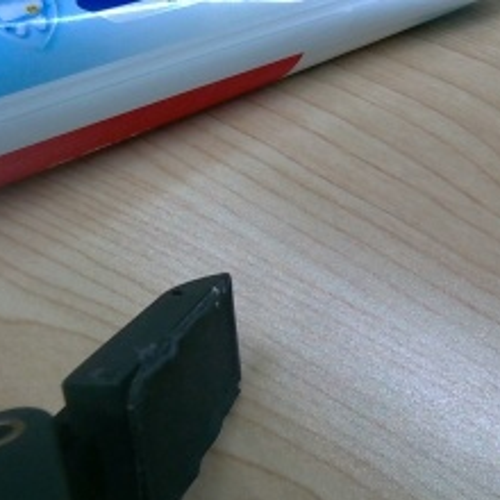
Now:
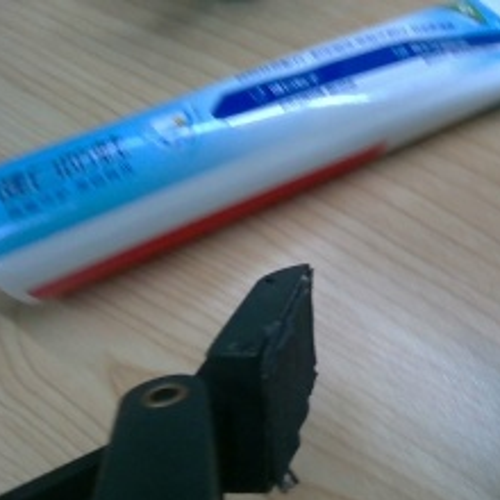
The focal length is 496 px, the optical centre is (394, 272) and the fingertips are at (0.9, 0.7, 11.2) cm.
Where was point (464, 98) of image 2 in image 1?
[393, 6]
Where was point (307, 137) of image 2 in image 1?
[202, 39]
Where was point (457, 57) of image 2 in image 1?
out of view
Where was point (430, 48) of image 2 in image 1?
out of view
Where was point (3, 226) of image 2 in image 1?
out of view
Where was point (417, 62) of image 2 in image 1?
out of view
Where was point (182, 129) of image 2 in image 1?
[36, 17]
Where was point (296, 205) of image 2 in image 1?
[194, 128]
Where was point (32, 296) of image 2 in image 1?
out of view
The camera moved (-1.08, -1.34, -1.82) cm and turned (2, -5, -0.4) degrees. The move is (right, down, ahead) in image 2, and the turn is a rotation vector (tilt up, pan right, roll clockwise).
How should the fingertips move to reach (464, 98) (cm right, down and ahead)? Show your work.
Match in image 1: (393, 6)
Lens distortion: small
Corrected for the turn = (393, 6) rotated by (-2, 5, 0.4) degrees = (438, 27)
Shift in y = 27 - 98 = -71 px
Pixels from centre = 27 - 272 = -245 px
Depth = (focal length * move down - pixels from centre * move ahead) / shift = (496 * (-1.34) - (-245) * (-1.82)) / (-71) = (-664.64 - 445.9) / (-71) = -1110.54 / (-71) = 15.6 cm
Right of the camera = (x - centre x) * depth / focal length = (464 - 394) * 15.6 / 496 = 2.2 cm
Down from the camera = (y - centre y) * depth / focal length = (98 - 272) * 15.6 / 496 = -5.5 cm
From the fingertips = (right, down, depth) - fingertips = (2.2, -5.5, 15.6) - (0.9, 0.7, 11.2) = (1.3, -6.2, 4.4) cm
Between the fingers? no
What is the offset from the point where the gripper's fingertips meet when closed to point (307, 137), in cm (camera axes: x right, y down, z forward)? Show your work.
Match in image 1: (202, 39)
Lens distortion: small
Corrected for the turn = (202, 39) rotated by (-2, 5, 0.4) degrees = (254, 65)
Shift in y = 65 - 137 = -72 px
Pixels from centre = 65 - 272 = -207 px
Depth = (focal length * move down - pixels from centre * move ahead) / shift = (496 * (-1.34) - (-207) * (-1.82)) / (-72) = (-664.64 - 376.74) / (-72) = -1041.38 / (-72) = 14.5 cm
Right of the camera = (x - centre x) * depth / focal length = (307 - 394) * 14.5 / 496 = -2.5 cm
Down from the camera = (y - centre y) * depth / focal length = (137 - 272) * 14.5 / 496 = -3.9 cm
From the fingertips = (right, down, depth) - fingertips = (-2.5, -3.9, 14.5) - (0.9, 0.7, 11.2) = (-3.4, -4.6, 3.3) cm
Between the fingers? no
